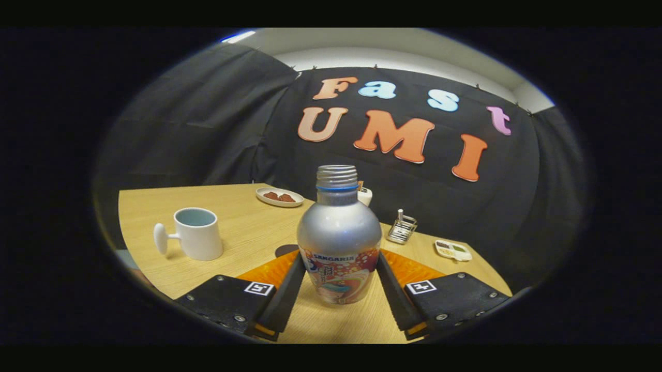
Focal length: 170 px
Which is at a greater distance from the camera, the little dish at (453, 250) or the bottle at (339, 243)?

the little dish

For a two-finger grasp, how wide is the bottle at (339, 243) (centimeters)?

6.0 centimeters

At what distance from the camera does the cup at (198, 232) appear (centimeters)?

19.5 centimeters

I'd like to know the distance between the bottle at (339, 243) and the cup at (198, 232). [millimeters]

242 millimeters

